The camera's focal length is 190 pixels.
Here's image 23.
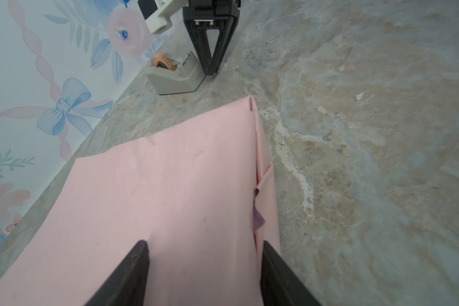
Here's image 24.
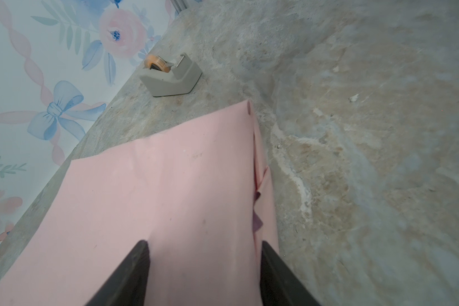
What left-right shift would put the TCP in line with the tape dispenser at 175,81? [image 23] left: 4.5 centimeters
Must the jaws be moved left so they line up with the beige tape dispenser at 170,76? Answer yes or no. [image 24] yes
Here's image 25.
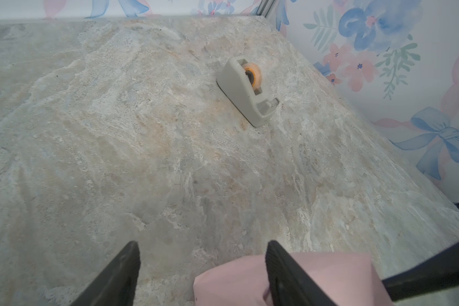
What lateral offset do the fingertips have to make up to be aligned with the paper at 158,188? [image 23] left: 2.8 centimeters
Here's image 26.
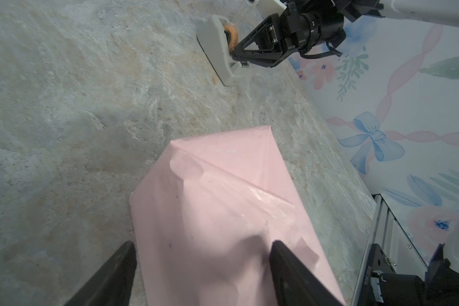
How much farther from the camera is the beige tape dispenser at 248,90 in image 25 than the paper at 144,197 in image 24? 19.8 centimeters
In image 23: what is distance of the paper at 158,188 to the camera 12.0 centimeters
